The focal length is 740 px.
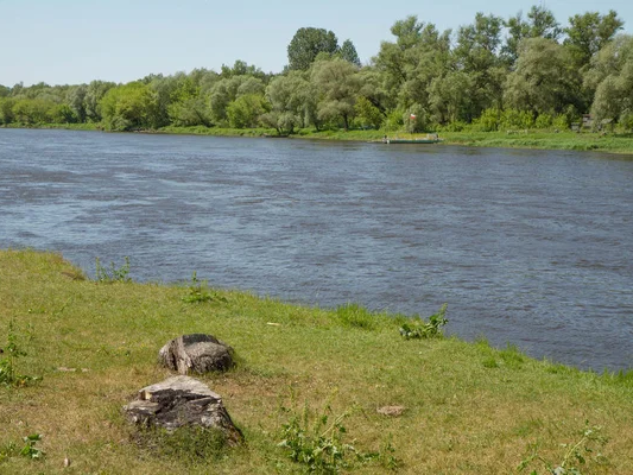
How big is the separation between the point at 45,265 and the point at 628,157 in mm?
58621

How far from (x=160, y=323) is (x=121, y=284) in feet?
14.0

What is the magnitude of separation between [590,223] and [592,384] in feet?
71.1

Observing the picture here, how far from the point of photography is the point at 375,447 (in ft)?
30.8

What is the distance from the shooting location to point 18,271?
18997 mm

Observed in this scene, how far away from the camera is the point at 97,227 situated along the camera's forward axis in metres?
30.3

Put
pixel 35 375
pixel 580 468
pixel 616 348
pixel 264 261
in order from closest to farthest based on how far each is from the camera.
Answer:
pixel 580 468 → pixel 35 375 → pixel 616 348 → pixel 264 261

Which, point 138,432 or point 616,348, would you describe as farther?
point 616,348

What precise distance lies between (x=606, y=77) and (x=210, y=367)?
238 feet

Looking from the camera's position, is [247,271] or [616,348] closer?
[616,348]

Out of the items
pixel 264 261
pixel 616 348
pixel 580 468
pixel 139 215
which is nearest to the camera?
pixel 580 468

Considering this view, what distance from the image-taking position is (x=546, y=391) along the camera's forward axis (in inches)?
469

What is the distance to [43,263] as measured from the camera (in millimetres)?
20841

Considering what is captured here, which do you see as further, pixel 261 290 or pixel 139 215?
pixel 139 215

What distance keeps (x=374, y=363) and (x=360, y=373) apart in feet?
2.36

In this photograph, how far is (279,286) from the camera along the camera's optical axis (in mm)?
21091

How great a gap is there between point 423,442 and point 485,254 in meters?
17.3

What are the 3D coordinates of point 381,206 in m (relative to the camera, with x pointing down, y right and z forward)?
(-1.61, 3.35, 38.01)

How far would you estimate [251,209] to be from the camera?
3634cm

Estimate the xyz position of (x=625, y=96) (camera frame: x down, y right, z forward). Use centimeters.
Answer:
(-1361, 2987, 7176)

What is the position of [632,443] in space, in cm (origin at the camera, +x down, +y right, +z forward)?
(267, 410, 963)

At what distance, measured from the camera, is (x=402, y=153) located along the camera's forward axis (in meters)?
75.1

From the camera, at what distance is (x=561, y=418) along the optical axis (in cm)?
1052
